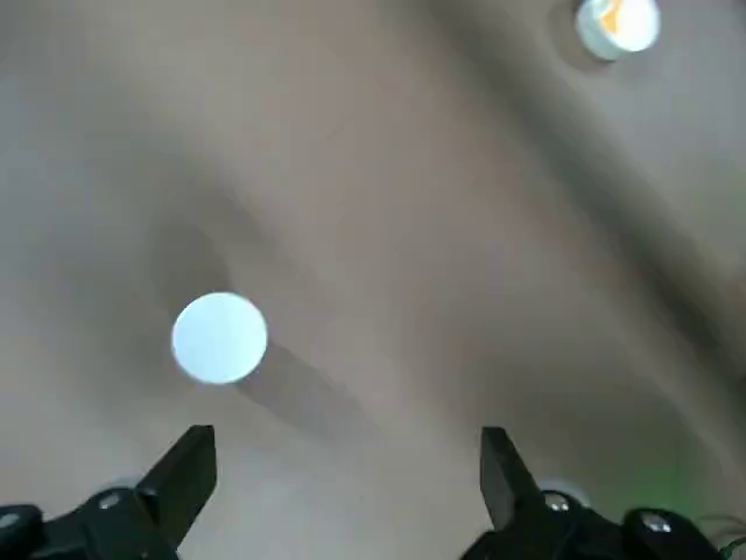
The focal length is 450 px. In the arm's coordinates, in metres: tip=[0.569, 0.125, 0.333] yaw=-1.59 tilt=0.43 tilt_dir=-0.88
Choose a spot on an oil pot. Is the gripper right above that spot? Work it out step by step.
Oil pot: at (219, 340)
Spot straight below the gripper: (266, 380)
Error right in the image ≈ -0.046 m
Error up in the image ≈ 0.036 m
Image right, in the arm's axes = (cos(yaw), sin(yaw)) = (cos(-1.59), sin(-1.59)) = (-0.019, -1.000)
Image up, in the arm's axes = (-sin(yaw), cos(yaw)) = (1.000, -0.019)
Move = error right × image right + error up × image up = -0.046 × (-0.019, -1.000) + 0.036 × (1.000, -0.019) = (0.037, 0.045) m
Goal = tip + move = (0.569, 0.125) + (0.037, 0.045) = (0.606, 0.170) m
Length of the move = √(0.037² + 0.045²) = 0.058 m
Lined up (within 0.02 m)? 0.058 ≥ 0.02, so no
